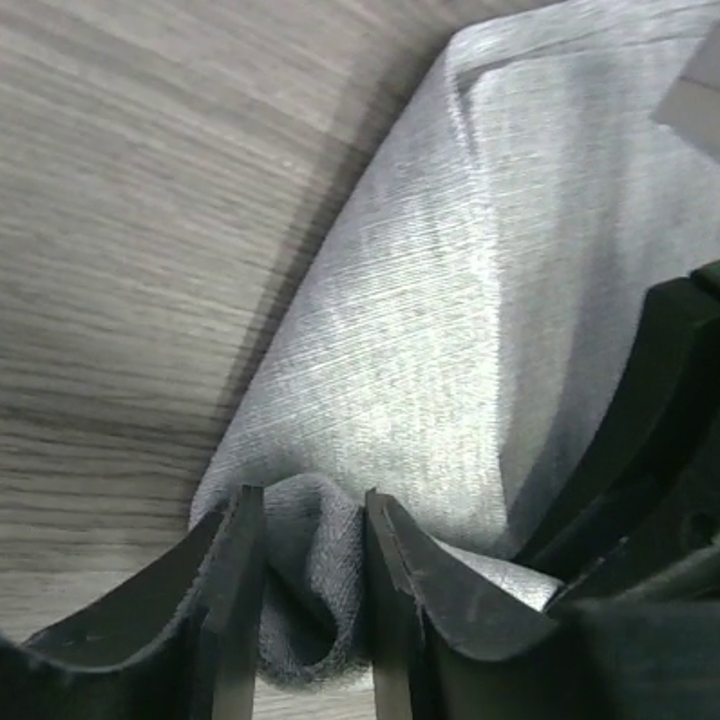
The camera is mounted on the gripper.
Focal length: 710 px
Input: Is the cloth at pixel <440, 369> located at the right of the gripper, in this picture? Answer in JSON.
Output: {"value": true}
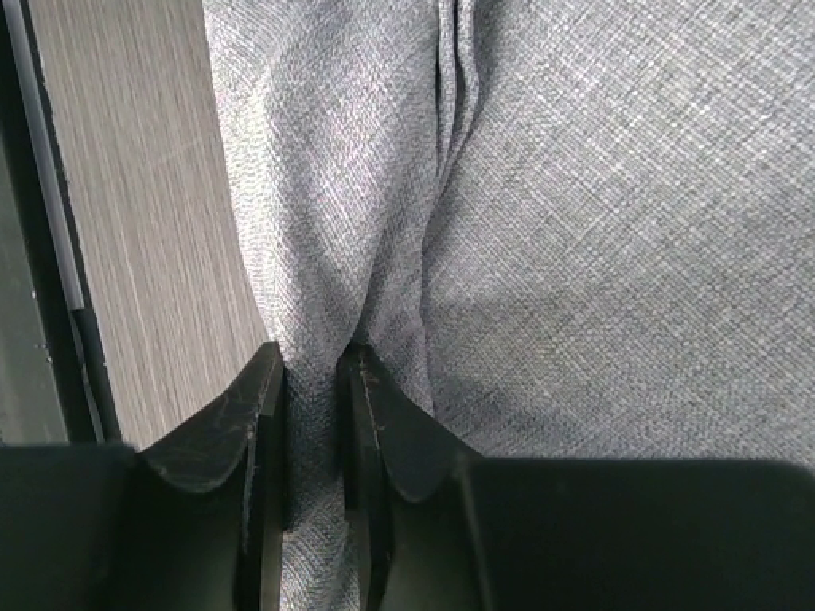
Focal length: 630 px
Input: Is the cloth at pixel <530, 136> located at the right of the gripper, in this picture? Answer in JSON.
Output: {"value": true}
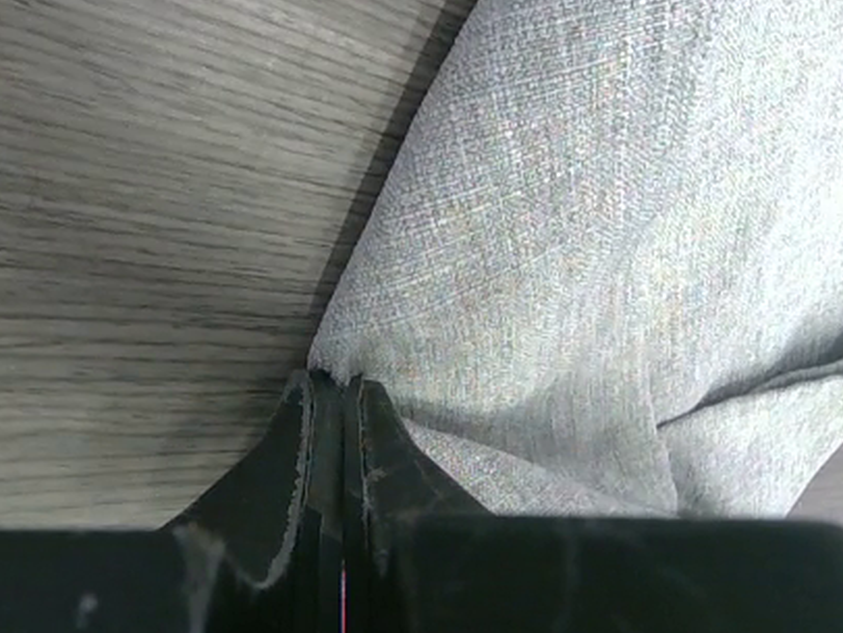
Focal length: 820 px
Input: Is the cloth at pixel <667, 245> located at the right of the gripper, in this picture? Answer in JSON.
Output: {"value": true}
